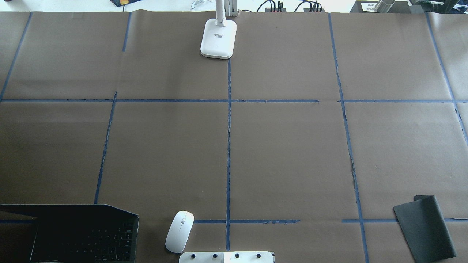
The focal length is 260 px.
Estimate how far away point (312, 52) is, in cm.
97.6
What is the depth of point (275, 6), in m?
1.125
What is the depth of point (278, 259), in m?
0.722
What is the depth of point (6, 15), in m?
1.021
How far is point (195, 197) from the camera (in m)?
0.783
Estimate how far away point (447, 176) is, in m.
0.817
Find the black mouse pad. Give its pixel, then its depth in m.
(423, 227), 0.758 m
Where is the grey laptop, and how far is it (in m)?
(65, 233), 0.731 m
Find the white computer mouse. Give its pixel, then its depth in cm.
(182, 224), 73.2 cm
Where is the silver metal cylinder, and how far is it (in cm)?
(383, 6), 107.6 cm
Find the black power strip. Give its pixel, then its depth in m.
(315, 9), 1.121 m
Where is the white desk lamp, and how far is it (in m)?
(218, 41), 0.963 m
